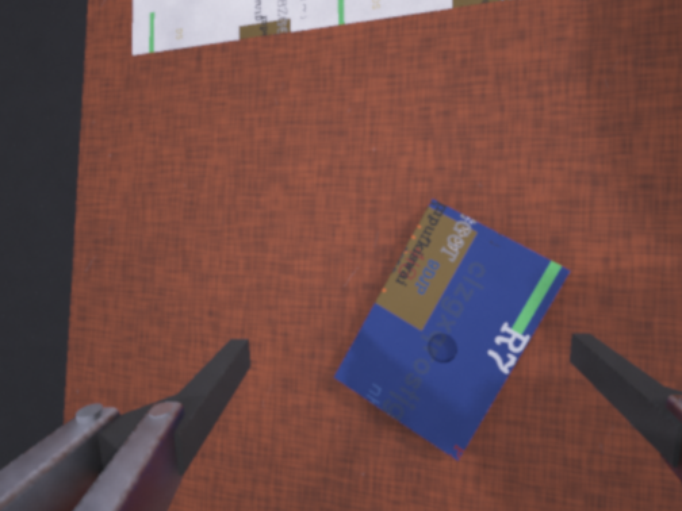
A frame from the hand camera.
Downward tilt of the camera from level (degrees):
72°
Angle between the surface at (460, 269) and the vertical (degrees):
90°
